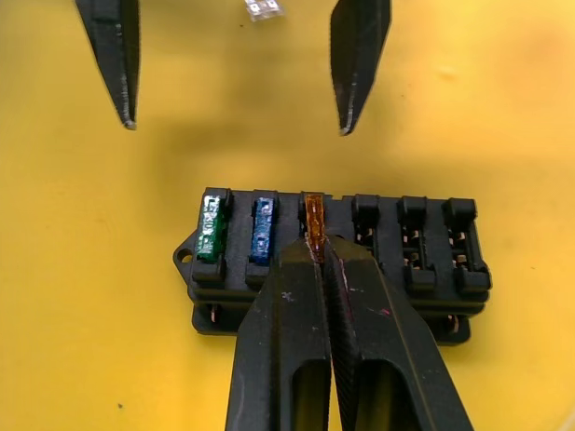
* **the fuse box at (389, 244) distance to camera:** 118 mm
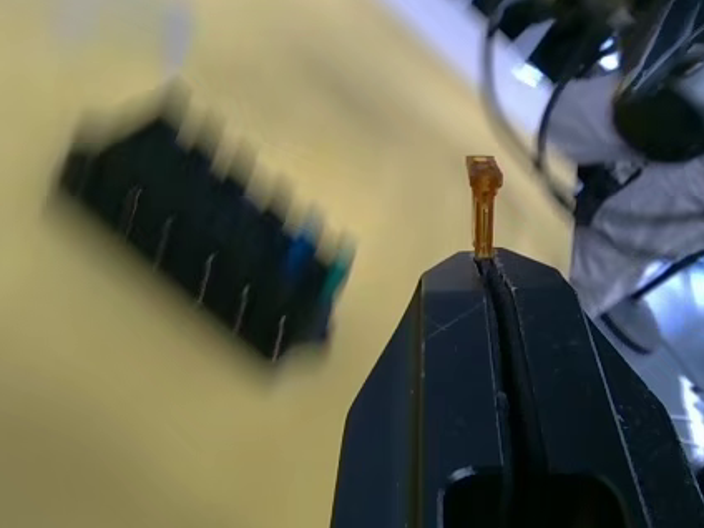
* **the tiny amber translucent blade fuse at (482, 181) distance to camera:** 109 mm
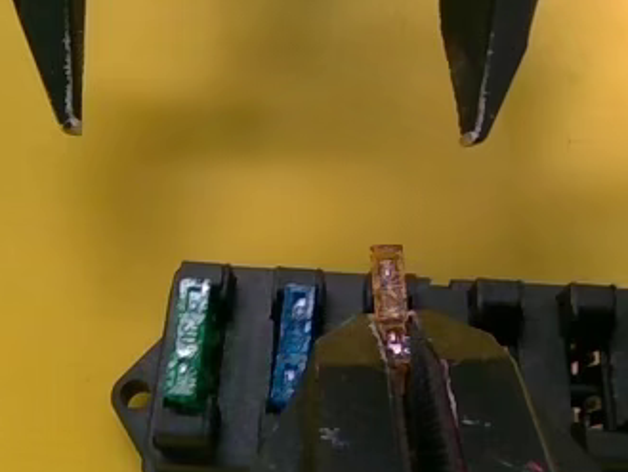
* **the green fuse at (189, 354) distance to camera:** 116 mm
